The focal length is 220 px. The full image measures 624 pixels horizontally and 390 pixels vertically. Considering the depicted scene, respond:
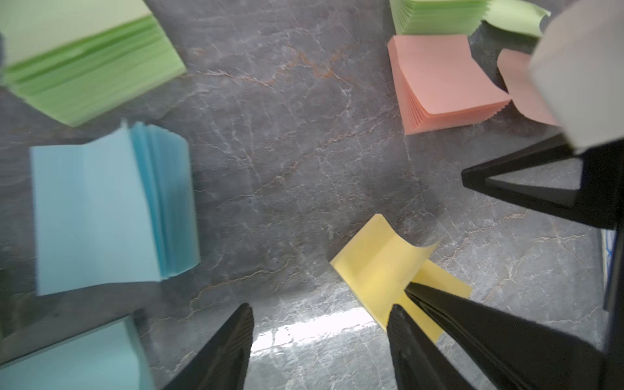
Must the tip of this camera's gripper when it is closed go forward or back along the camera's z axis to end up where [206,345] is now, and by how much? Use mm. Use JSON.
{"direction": "back", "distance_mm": 24}

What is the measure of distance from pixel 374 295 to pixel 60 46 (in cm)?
21.7

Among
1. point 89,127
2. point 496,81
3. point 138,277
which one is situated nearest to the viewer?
point 138,277

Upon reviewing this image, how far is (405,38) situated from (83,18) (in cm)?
21.1

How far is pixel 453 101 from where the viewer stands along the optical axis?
16.7 cm

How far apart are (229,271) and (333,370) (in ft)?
0.324

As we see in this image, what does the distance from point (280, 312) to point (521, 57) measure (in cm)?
31.8

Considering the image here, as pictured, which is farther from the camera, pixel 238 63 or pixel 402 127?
pixel 402 127

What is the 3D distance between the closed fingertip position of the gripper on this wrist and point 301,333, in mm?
71

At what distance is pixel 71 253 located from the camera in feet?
0.384

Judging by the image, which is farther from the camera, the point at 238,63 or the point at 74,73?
the point at 238,63

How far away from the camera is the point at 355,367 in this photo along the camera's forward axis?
0.517 feet

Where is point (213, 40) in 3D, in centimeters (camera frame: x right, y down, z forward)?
(-7.5, -10.4, 15.7)

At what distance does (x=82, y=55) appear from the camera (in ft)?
0.368

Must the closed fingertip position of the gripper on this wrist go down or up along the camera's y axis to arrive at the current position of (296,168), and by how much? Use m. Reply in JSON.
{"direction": "up", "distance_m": 0.067}

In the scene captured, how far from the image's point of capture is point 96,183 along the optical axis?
115 millimetres

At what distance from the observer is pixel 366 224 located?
168mm

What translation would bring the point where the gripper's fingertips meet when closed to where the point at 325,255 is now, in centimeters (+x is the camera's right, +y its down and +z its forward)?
(0.6, -0.7, 6.5)

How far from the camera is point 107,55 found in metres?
0.118

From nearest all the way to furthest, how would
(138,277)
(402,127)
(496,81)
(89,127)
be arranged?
(138,277), (89,127), (402,127), (496,81)

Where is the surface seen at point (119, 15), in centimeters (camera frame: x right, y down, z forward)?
(-10.8, -9.0, 11.8)

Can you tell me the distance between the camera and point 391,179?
0.178 metres

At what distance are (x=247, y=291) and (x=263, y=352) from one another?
39 mm

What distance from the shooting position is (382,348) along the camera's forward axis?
0.163m

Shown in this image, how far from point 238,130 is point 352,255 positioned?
0.118 metres

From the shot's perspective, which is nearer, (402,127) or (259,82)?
(259,82)

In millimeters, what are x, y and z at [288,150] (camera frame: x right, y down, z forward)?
(-21, -29, 162)
